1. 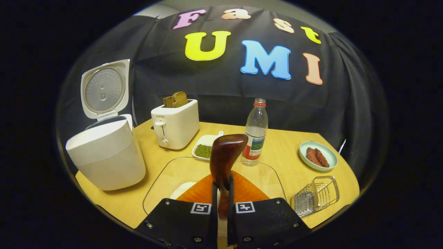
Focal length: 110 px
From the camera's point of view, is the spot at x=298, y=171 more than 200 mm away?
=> Yes.
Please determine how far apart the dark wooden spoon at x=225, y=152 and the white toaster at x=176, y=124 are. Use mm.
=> 313 mm.
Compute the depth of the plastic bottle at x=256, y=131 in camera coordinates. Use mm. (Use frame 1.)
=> 283 mm.
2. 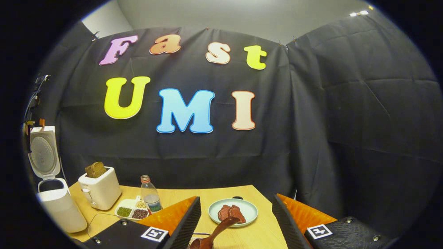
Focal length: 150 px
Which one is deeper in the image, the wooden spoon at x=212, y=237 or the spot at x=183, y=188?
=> The spot at x=183, y=188.
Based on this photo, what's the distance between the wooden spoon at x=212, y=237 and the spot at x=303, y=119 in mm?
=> 900 mm.
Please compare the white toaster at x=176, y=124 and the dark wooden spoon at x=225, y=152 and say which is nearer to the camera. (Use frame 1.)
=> The dark wooden spoon.
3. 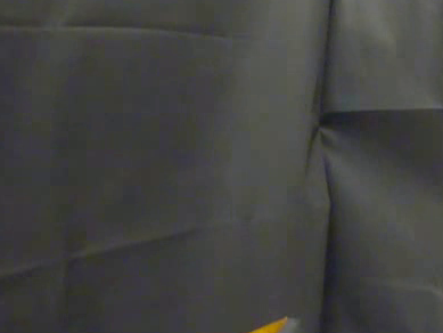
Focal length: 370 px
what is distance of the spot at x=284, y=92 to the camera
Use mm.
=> 764 mm.
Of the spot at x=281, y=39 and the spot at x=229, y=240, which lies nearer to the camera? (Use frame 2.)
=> The spot at x=229, y=240.
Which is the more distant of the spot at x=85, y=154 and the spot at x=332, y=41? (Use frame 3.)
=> The spot at x=332, y=41.
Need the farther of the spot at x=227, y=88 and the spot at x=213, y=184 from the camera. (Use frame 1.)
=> The spot at x=227, y=88.
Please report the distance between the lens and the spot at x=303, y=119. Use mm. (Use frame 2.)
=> 836 mm.
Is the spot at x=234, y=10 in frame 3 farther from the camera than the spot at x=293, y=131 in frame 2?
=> No.
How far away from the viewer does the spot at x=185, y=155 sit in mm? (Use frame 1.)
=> 374 mm.
